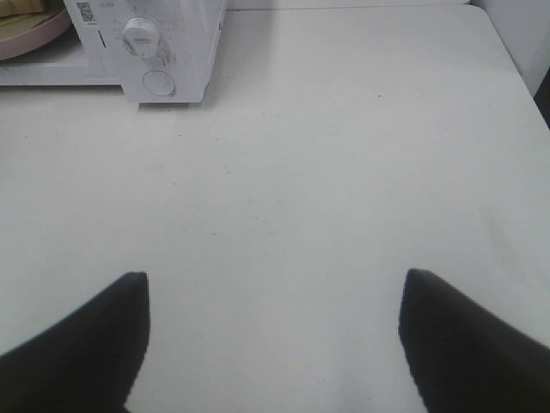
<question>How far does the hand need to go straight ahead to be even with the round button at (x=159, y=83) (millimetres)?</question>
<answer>Roughly 414 millimetres.</answer>
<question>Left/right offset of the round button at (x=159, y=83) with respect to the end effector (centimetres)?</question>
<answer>12.6 centimetres to the left to line up with the round button at (x=159, y=83).</answer>
